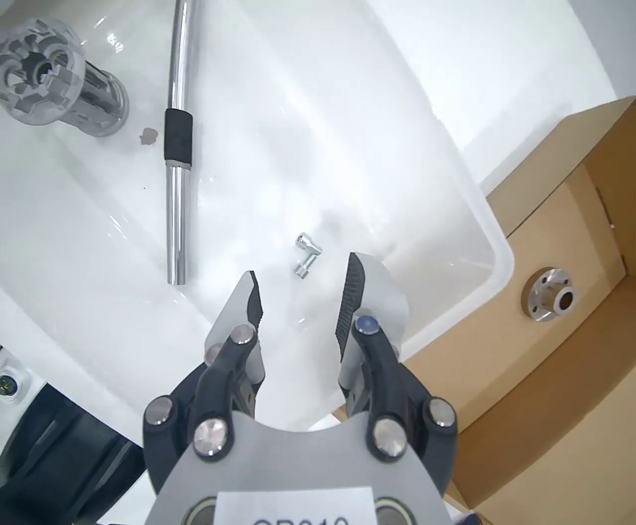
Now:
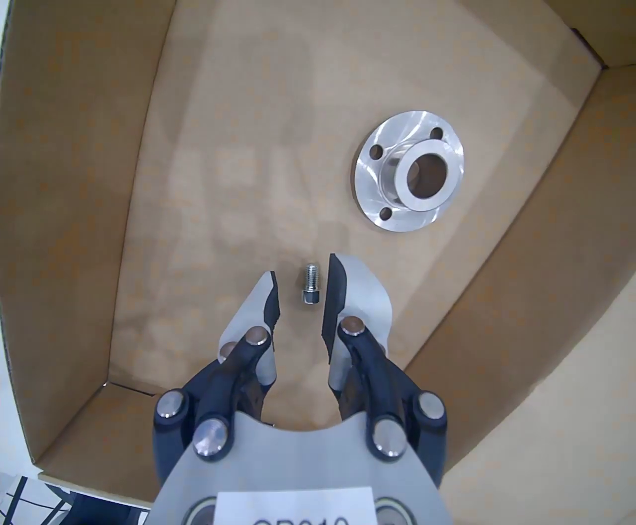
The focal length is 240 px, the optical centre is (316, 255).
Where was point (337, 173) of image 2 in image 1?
[527, 274]
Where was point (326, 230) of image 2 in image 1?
[508, 300]
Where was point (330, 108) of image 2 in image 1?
[539, 246]
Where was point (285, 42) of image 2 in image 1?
[537, 213]
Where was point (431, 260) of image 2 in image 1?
[542, 334]
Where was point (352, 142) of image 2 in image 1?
[539, 263]
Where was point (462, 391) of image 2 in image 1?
[547, 413]
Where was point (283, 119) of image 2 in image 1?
[520, 242]
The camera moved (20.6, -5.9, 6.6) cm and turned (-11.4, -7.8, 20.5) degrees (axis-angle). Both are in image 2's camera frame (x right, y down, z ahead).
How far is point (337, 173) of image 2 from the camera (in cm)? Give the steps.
In image 1: (527, 274)
Lens distortion: too large to triangulate
Depth: about 11.8 cm
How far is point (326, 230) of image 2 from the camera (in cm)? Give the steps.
In image 1: (508, 300)
Lens distortion: too large to triangulate
Depth: about 13.0 cm
